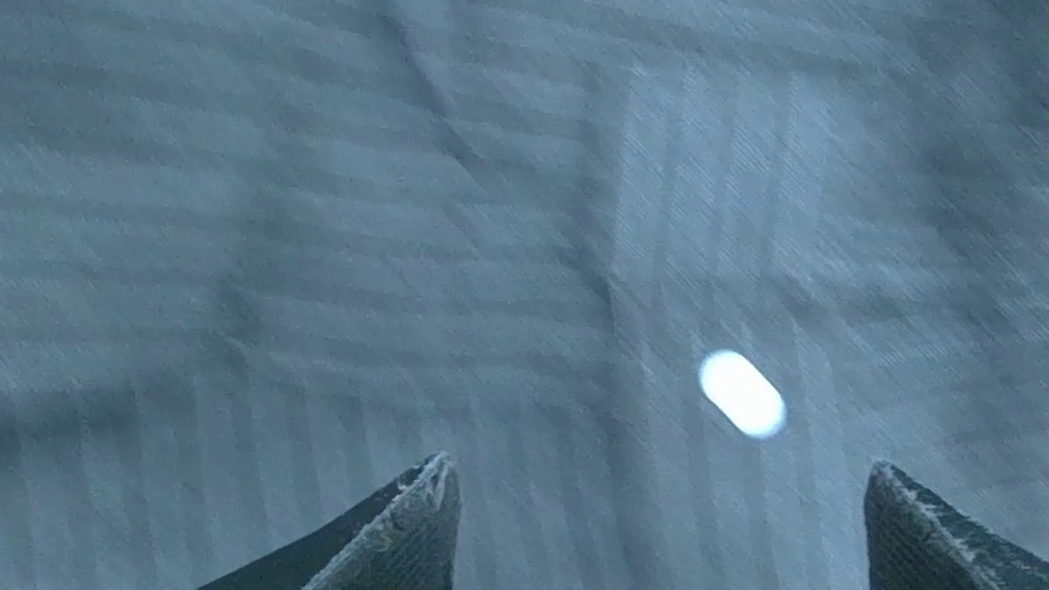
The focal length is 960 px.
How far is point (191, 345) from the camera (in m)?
0.21
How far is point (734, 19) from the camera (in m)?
0.22
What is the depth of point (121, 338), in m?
0.21
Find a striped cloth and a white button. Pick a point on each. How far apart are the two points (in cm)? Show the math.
Striped cloth: at (289, 156), depth ≈ 21.4 cm
White button: at (740, 391), depth ≈ 22.0 cm
Offset across the image ≈ 11.5 cm
Depth offset = 22.0 - 21.4 = 0.6 cm
Straight-line distance = √(offset across the image² + depth offset²) = √(11.5² + 0.6²) = 11.5 cm
